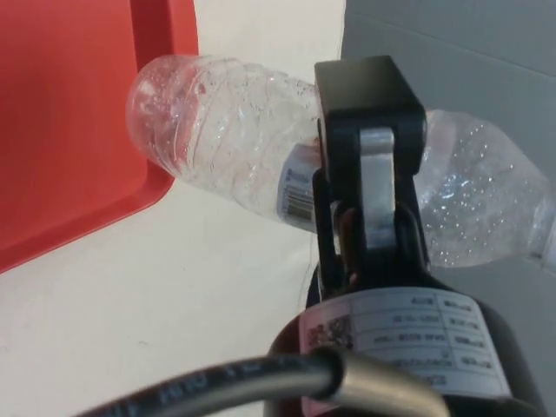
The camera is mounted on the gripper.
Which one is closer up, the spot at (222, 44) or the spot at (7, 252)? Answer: spot at (7, 252)
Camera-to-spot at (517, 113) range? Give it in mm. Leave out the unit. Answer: 1057
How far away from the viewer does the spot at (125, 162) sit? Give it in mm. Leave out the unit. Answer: 426
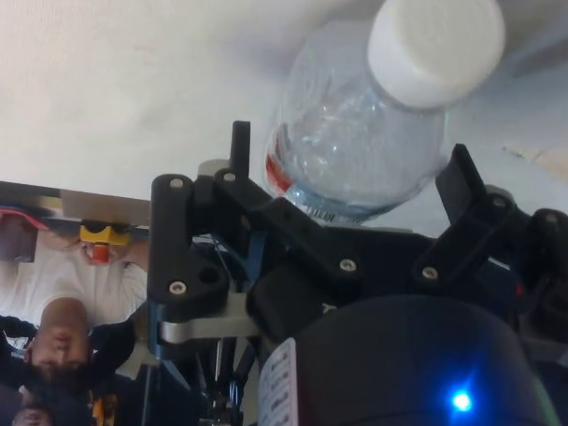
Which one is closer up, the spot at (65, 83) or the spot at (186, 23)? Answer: spot at (186, 23)
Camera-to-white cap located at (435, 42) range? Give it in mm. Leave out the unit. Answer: 141
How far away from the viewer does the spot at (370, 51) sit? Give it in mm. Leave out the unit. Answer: 157
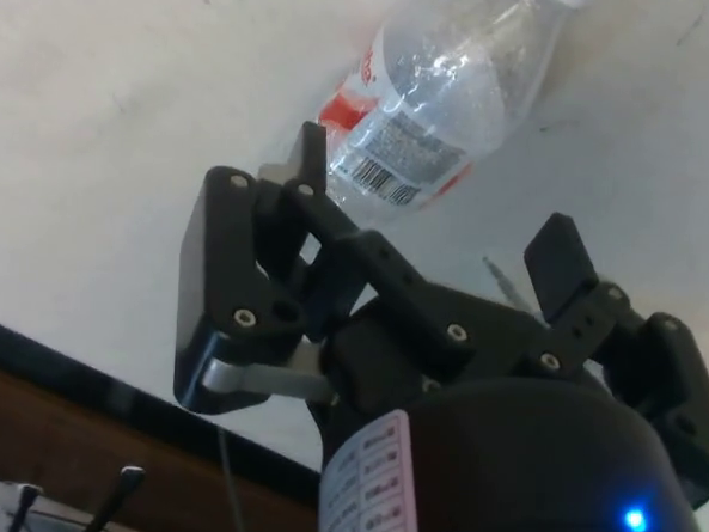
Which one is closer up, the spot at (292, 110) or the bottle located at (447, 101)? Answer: bottle located at (447, 101)
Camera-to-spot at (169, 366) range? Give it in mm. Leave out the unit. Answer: 610
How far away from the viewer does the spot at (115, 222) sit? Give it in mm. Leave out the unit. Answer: 456
